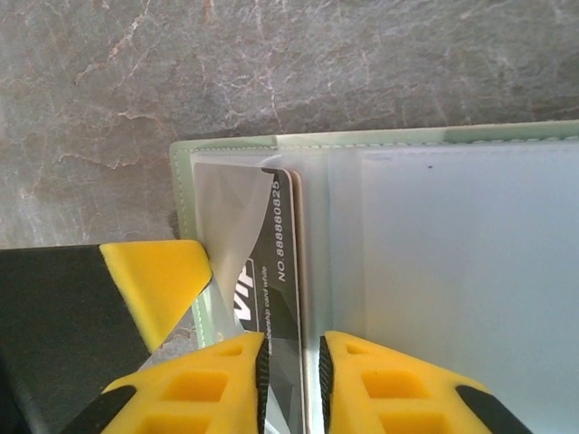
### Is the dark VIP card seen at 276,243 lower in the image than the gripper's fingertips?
No.

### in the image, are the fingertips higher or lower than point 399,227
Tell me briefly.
The fingertips are lower in the image.

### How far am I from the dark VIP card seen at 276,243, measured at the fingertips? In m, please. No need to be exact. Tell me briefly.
The distance separating the dark VIP card seen at 276,243 from the fingertips is 0.03 m.

